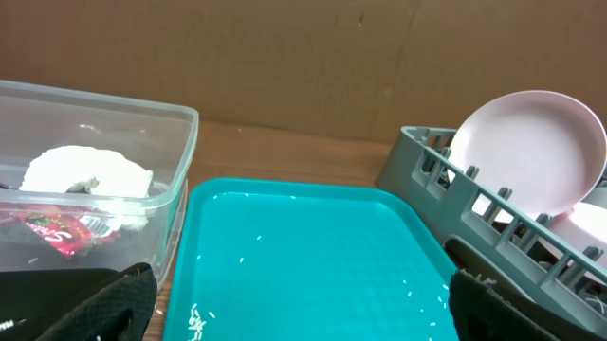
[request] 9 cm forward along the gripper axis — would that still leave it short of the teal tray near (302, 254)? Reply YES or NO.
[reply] YES.
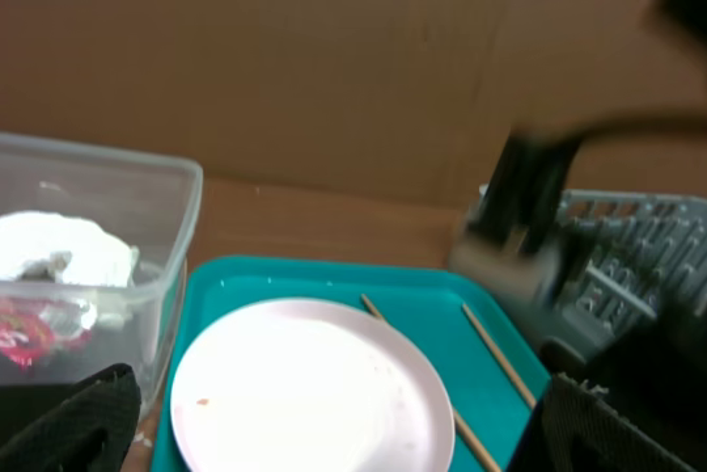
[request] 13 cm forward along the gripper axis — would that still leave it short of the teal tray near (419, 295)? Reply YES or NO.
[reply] YES.
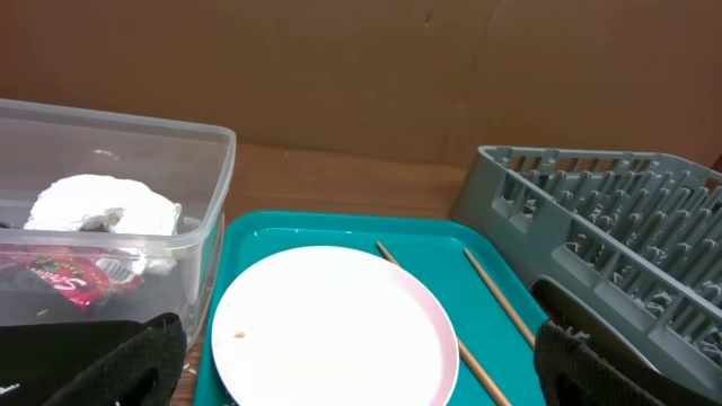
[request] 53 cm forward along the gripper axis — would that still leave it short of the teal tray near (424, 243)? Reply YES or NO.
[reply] NO.
